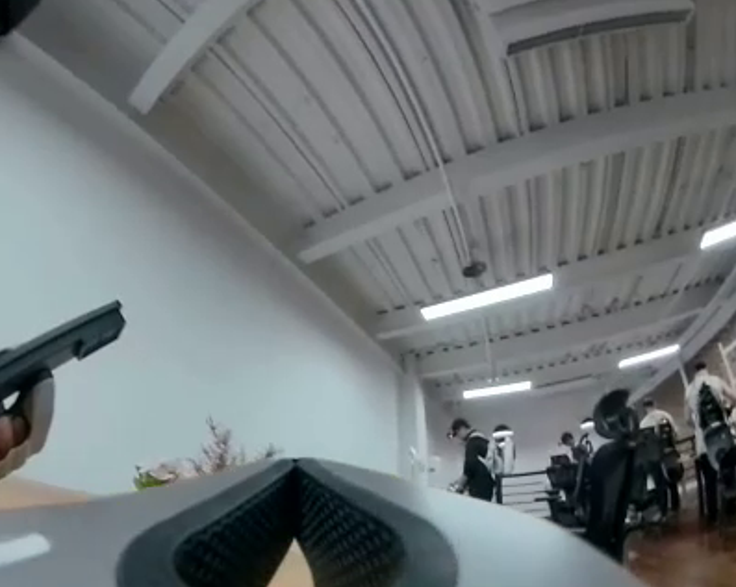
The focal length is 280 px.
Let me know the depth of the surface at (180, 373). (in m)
1.24
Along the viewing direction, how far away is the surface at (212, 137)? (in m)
1.78
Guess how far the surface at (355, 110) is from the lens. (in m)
1.78
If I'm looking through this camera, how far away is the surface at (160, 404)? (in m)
1.07
